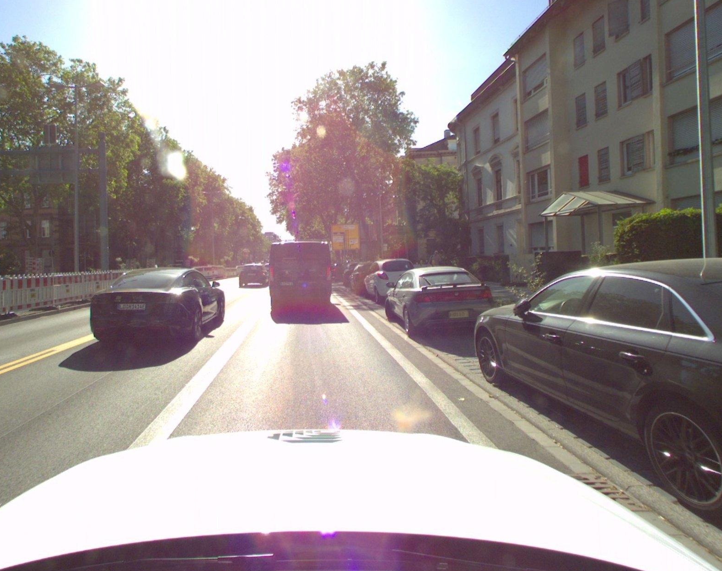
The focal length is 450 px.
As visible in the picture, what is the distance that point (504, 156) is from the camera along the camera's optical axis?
3058 cm

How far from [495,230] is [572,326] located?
29.7m

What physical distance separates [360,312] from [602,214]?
1075 cm

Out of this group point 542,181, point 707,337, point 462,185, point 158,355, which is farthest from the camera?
point 462,185

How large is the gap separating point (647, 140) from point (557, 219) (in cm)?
549

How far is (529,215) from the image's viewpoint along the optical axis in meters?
26.2

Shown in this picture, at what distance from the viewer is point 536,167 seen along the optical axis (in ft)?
82.7

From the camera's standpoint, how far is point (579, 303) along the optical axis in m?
4.10

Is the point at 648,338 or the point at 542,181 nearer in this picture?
the point at 648,338

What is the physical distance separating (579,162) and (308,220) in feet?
114

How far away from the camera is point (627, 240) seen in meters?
13.3

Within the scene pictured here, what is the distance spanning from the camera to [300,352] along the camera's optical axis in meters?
7.55

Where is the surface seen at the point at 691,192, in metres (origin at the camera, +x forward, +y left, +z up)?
(16.10, -10.52, 3.03)

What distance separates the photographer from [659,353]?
3.23 m

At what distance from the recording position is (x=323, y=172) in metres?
36.8

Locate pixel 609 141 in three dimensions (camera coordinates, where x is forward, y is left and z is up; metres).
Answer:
(20.62, -10.42, 6.16)

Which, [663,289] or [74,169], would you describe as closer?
[663,289]

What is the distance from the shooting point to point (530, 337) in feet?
15.3

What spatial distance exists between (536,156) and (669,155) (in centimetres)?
878

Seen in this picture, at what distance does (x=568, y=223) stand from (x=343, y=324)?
16.7 metres

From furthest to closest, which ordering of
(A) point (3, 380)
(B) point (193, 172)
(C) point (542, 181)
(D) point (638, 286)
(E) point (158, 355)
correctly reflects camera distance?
(B) point (193, 172) > (C) point (542, 181) > (E) point (158, 355) > (A) point (3, 380) > (D) point (638, 286)

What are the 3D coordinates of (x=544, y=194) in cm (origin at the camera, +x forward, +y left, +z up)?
(2498, -939, 478)
